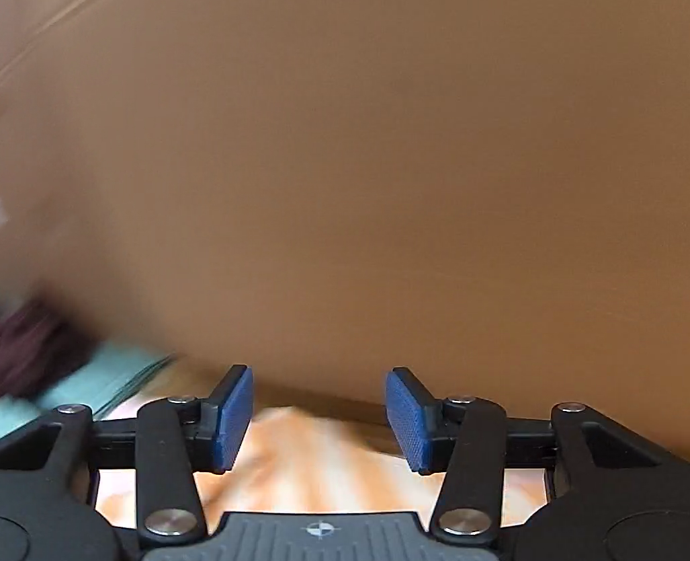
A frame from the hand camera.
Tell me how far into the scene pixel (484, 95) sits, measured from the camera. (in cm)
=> It's about 22.9 cm away.
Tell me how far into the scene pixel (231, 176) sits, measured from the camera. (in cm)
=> It's about 31.7 cm away.
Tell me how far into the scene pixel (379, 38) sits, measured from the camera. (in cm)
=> It's about 22.9 cm away.
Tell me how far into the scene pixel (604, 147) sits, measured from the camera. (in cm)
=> It's about 21.7 cm away.
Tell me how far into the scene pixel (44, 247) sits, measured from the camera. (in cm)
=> It's about 47.3 cm away.
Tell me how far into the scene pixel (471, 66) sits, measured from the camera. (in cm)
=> It's about 22.2 cm away.
